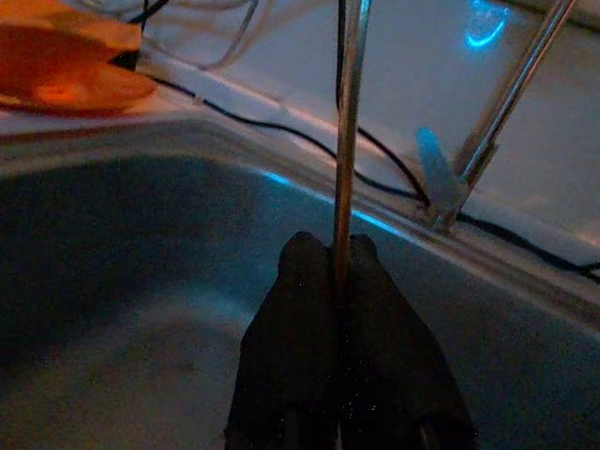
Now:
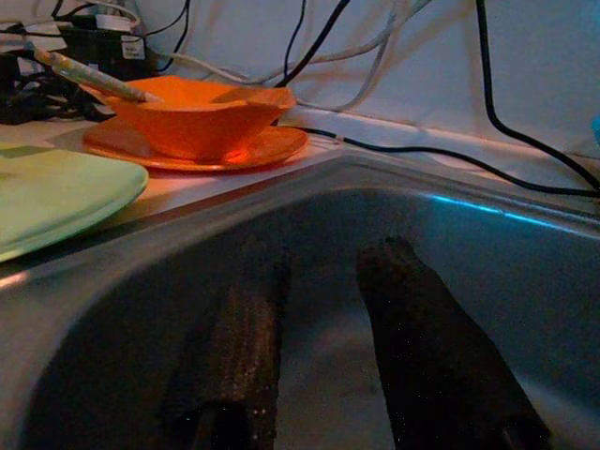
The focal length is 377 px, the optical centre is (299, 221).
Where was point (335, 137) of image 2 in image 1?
[194, 96]
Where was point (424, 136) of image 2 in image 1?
[286, 114]
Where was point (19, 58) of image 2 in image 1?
out of view
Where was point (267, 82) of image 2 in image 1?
[124, 14]
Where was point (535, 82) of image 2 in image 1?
[388, 84]
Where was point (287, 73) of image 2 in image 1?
[146, 9]
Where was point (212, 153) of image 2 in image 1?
[16, 82]
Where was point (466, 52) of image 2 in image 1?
[334, 38]
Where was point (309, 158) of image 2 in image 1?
[152, 114]
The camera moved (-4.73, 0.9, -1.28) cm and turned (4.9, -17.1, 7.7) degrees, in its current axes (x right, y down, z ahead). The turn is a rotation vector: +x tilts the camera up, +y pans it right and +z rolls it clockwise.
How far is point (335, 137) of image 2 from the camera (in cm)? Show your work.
Same point in image 1: (194, 96)
Lens distortion: small
Corrected for the turn = (194, 96) rotated by (-4.9, 17.1, -7.7) degrees = (297, 142)
Parallax in x = 297 - 335 = -38 px
Pixels from centre = 297 - 299 = -2 px
Depth = (focal length × move right - pixels from centre × move ahead) / parallax = (377 × (-4.73) - (-2) × (-1.28)) / (-38) = (-1783.21 - 2.56) / (-38) = -1785.77 / (-38) = 47.0 cm
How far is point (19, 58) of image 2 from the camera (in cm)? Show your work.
Same point in image 1: out of view, so can't triangulate
Depth by eye ≈ 56.5 cm
